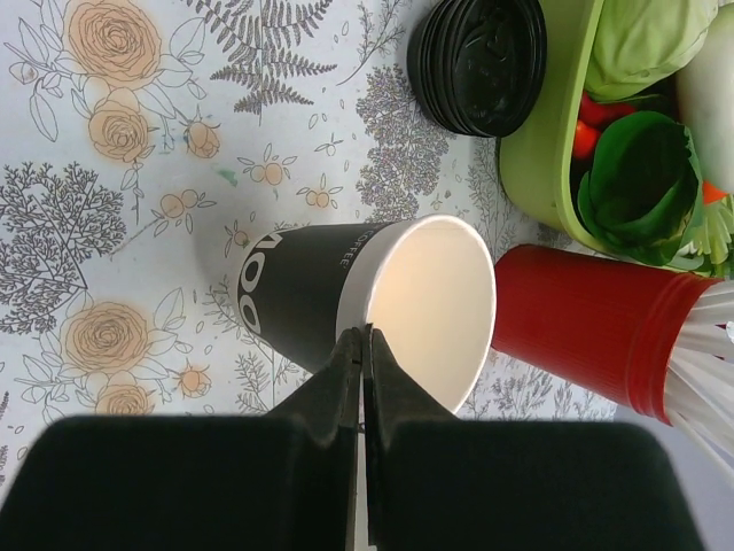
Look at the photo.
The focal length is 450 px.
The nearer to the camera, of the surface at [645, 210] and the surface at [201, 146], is the surface at [201, 146].
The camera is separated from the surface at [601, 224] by 33 centimeters.
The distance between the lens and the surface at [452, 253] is 19 centimeters.
